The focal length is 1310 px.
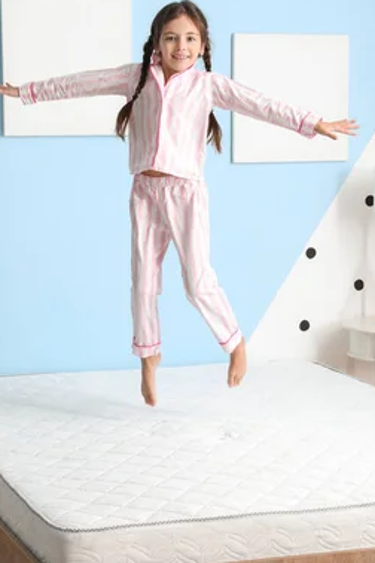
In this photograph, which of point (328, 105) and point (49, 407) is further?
point (328, 105)

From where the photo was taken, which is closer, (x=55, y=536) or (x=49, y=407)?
(x=55, y=536)

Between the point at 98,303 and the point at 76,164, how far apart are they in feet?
1.65

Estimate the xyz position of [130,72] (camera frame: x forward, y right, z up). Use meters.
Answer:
(3.65, -0.16, 0.59)

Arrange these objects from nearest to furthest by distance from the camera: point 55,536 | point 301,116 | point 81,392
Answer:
point 55,536 < point 301,116 < point 81,392

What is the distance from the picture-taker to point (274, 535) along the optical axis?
2.92m

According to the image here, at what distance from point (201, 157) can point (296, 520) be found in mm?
1167

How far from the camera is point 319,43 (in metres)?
4.84

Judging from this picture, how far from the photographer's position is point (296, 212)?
492 centimetres

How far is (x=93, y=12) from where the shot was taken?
14.8ft

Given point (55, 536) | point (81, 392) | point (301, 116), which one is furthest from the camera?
point (81, 392)

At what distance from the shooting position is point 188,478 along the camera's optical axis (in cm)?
324

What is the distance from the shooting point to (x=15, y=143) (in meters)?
4.51

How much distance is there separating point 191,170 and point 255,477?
899 millimetres

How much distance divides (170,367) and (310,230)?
2.46 ft

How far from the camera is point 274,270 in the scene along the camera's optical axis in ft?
16.1

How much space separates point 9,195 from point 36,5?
0.66 meters

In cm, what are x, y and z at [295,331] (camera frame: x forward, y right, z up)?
(499, 41, -19)

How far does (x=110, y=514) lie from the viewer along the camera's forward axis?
9.59ft

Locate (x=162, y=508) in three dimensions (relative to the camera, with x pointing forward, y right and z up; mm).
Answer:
(2973, -55, -512)

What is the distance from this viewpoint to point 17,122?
4473mm

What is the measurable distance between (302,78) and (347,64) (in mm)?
190

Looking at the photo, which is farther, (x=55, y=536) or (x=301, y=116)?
(x=301, y=116)
